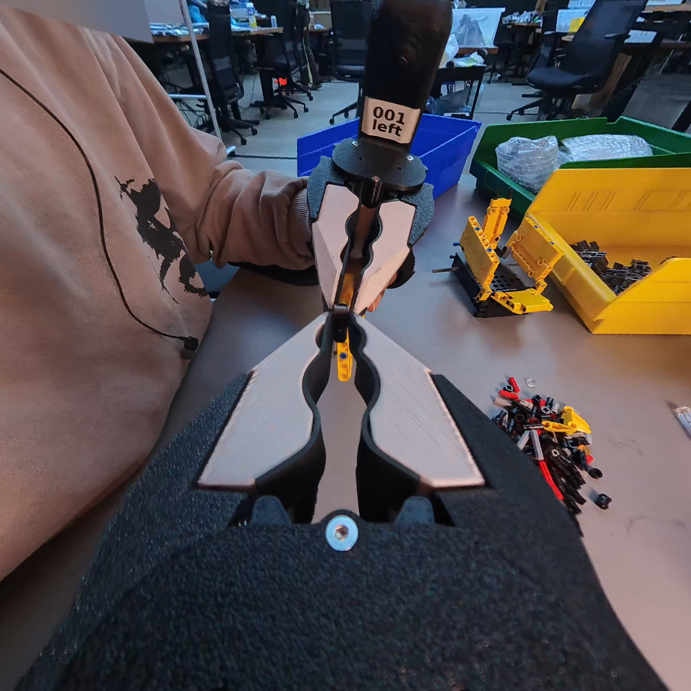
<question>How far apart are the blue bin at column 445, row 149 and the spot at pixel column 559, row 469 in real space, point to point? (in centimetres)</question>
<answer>Around 47.5 centimeters</answer>
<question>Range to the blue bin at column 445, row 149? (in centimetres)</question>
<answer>Around 46.5 centimeters</answer>
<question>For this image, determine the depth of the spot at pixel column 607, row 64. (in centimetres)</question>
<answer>Around 236.3 centimeters</answer>
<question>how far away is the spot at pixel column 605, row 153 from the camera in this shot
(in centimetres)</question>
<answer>Around 46.8 centimeters</answer>
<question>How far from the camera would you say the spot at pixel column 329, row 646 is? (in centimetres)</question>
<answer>Around 4.0 centimeters</answer>
